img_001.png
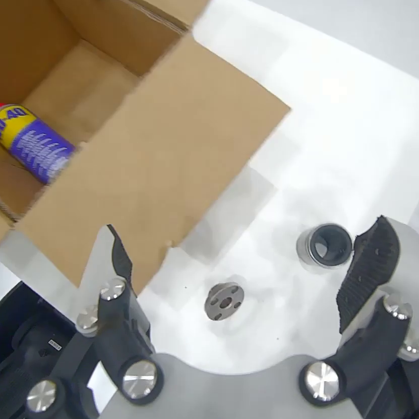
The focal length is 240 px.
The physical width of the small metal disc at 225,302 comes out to 4.2 centimeters.
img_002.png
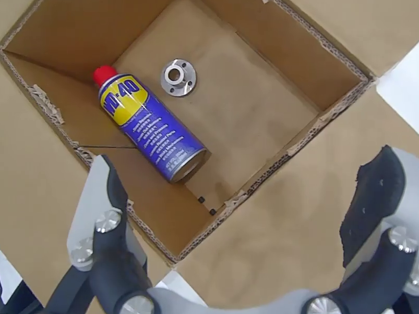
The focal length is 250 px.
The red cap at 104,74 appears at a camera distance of 34.9 centimeters.
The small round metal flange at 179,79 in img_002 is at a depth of 38.1 centimeters.
